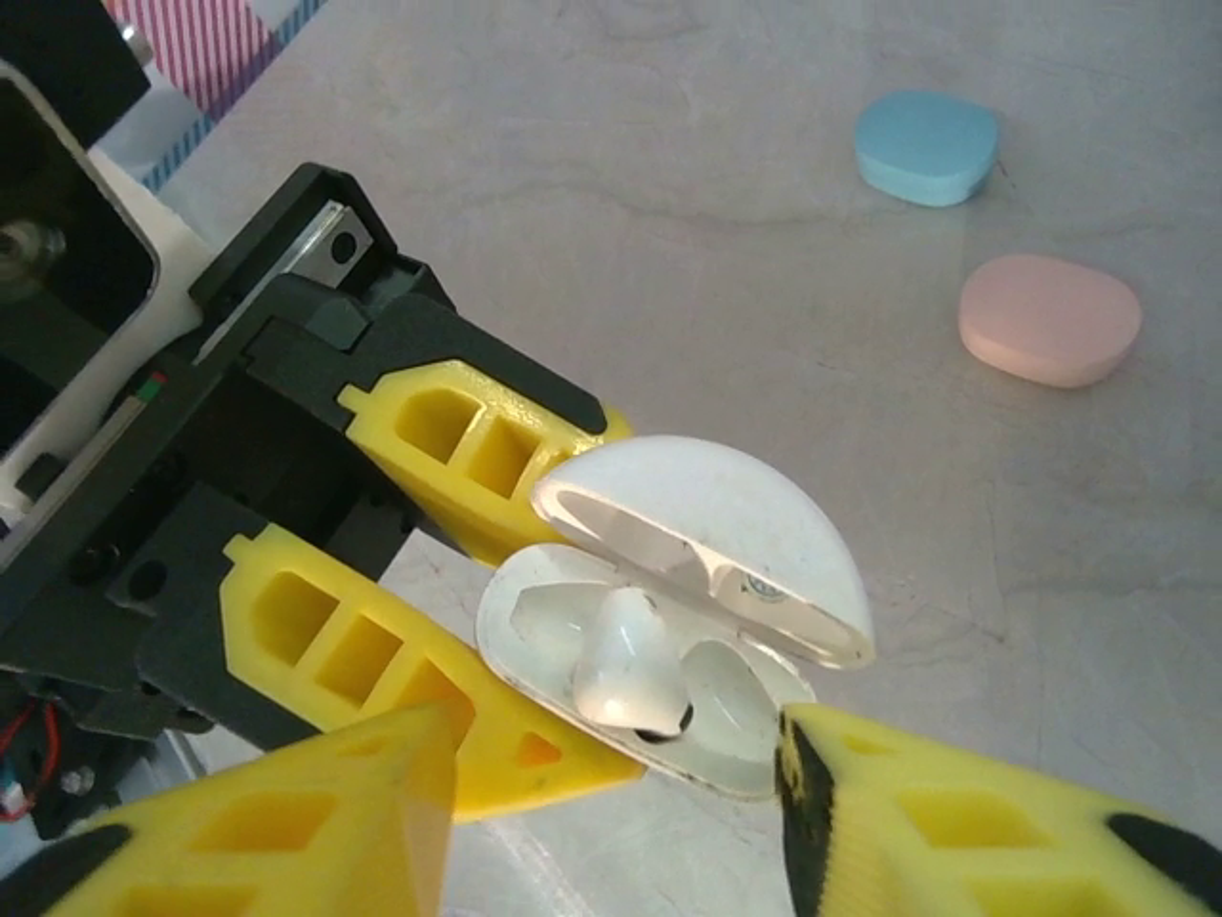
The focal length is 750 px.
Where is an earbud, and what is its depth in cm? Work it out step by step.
Location: (621, 669)
Opposite edges: (622, 728), (658, 613)
Size in pixels = √((658 − 622)² + (728 − 613)²) = 121 px
Actual size ≈ 1.5 cm
Depth = focal length × actual size / size in pixels = 750 × 1.5 / 121 = 9.3 cm
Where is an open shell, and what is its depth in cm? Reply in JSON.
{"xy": [573, 631], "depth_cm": 10.0}
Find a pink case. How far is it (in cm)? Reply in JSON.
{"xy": [1051, 319], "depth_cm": 26.8}
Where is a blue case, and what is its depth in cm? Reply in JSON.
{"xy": [927, 148], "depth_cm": 31.2}
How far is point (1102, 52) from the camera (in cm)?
32.3
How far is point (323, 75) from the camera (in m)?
0.54
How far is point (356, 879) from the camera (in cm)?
6.1
